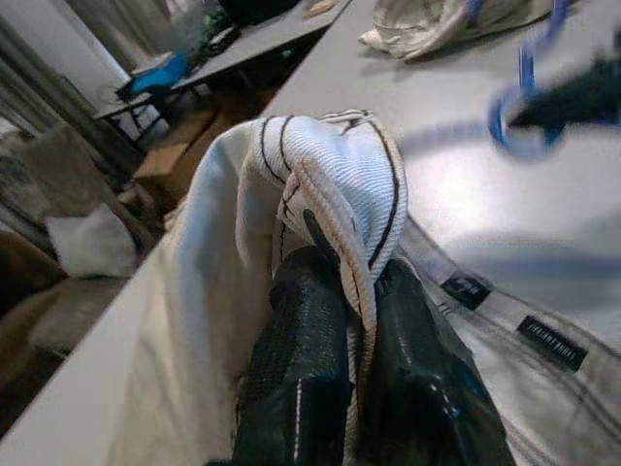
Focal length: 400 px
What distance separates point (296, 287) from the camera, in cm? Roughly 6.7 centimetres.
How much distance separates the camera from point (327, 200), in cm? Roughly 6.8 centimetres.
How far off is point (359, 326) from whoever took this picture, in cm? Roughly 6.6 centimetres.
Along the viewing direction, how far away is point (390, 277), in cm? Roughly 7.2 centimetres.
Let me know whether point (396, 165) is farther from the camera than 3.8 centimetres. Yep.
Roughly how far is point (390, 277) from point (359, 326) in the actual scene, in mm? Roughly 11 millimetres.
